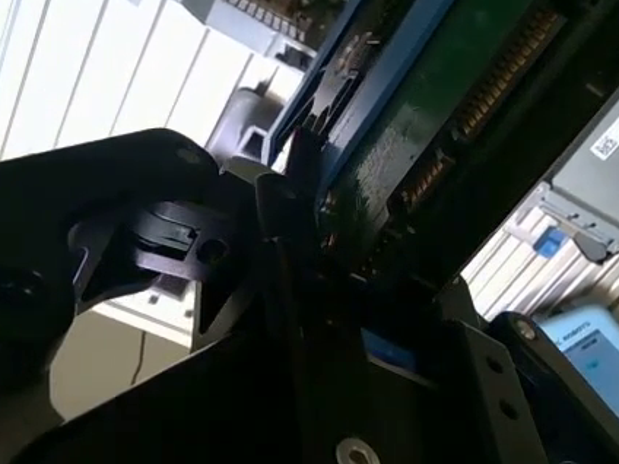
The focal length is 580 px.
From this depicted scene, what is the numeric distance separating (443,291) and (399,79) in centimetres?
4.4

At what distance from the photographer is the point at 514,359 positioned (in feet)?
0.38

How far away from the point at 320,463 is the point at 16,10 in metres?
0.50

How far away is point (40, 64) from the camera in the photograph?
47.9 centimetres

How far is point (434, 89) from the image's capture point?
10.8cm

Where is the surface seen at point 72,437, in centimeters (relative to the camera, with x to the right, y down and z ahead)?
(-2.5, 2.2, 6.3)

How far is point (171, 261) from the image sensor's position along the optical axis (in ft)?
0.36

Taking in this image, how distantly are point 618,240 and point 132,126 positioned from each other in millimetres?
393

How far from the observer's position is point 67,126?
50.8 cm

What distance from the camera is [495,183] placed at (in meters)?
0.10

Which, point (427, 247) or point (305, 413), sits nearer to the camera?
point (305, 413)

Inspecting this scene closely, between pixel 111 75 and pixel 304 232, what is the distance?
0.43 meters

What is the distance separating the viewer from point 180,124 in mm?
505

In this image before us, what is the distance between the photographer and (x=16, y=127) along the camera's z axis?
511mm

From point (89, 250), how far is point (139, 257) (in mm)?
13

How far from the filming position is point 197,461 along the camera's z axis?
0.220ft

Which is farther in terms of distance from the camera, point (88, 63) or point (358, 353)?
point (88, 63)

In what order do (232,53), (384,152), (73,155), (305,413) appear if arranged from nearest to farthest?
1. (305,413)
2. (73,155)
3. (384,152)
4. (232,53)

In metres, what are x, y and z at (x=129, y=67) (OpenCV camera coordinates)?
(-0.150, -0.137, 0.479)

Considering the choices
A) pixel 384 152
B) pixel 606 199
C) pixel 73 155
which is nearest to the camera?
pixel 73 155

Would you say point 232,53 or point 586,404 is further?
point 232,53

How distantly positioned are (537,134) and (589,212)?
0.29 metres

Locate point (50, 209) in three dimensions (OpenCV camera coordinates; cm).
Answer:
(-3.7, -0.3, 8.4)
